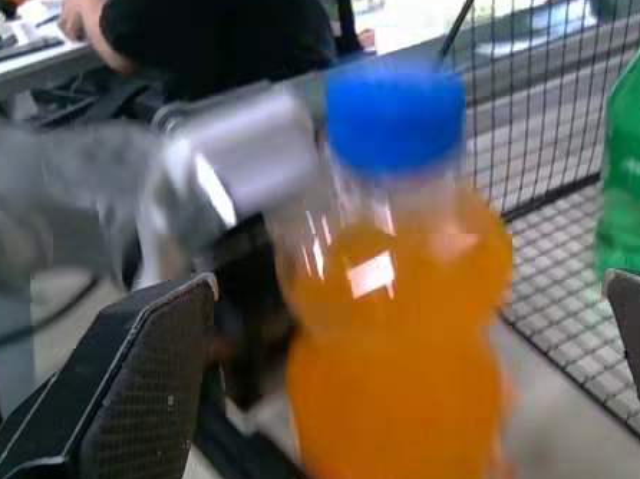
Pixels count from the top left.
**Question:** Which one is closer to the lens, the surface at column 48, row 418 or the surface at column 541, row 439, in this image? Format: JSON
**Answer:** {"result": "surface at column 48, row 418"}

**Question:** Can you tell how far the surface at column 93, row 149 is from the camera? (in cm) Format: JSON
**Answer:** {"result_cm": 25.3}

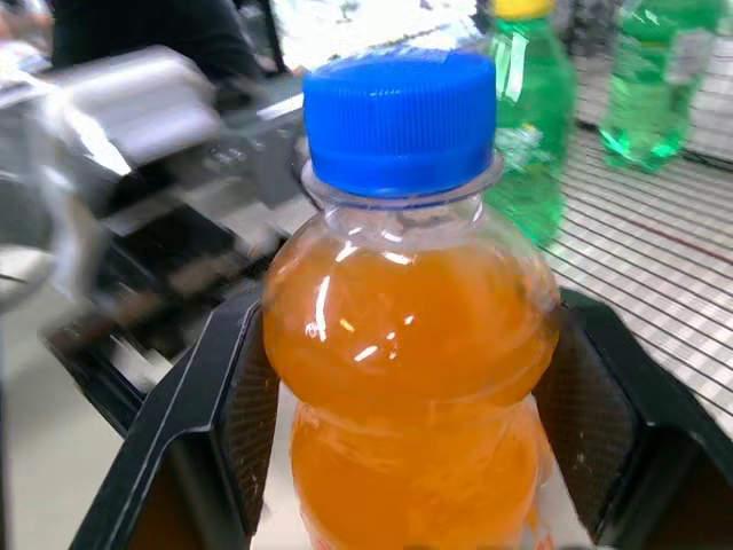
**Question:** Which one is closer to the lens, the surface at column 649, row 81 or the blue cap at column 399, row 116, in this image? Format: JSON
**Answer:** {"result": "blue cap at column 399, row 116"}

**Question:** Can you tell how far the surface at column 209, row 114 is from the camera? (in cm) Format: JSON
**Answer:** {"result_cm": 13.4}

